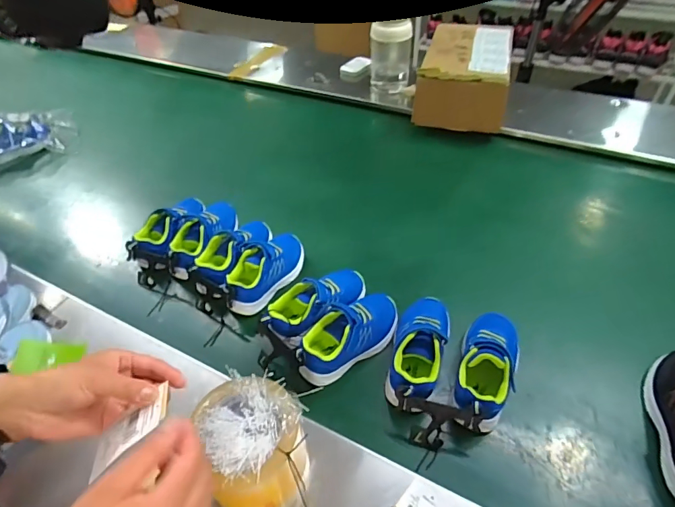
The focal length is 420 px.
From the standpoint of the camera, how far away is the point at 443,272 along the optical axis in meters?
0.776

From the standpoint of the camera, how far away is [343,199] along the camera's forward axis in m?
0.924

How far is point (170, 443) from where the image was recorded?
0.968 feet

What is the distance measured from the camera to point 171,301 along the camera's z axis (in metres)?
0.695

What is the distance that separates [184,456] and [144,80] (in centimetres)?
125.6

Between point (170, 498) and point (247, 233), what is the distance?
49.8cm

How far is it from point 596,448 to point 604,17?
5.041 ft

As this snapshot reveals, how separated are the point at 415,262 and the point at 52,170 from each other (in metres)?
0.856

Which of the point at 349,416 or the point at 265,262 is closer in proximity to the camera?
the point at 349,416

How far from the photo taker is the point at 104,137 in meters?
1.056

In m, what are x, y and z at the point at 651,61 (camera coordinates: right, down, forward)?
(1.453, -0.889, 1.960)

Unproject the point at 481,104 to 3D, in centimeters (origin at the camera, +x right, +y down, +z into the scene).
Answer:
(31.3, -32.2, 91.8)

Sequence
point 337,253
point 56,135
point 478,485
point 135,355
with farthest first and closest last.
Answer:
point 56,135
point 337,253
point 478,485
point 135,355

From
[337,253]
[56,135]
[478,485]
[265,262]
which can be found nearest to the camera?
[478,485]

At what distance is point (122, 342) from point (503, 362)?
1.728 ft

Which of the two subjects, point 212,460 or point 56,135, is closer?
point 212,460

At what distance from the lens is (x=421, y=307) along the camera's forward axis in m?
0.628

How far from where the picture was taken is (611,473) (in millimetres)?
488

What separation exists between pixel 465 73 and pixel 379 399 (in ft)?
2.361

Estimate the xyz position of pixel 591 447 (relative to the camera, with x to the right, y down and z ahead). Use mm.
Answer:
(305, 232, 509)

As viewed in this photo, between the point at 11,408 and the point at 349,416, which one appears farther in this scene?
the point at 349,416

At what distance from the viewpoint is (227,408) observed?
1.298 feet

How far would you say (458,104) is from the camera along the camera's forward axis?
93.1cm
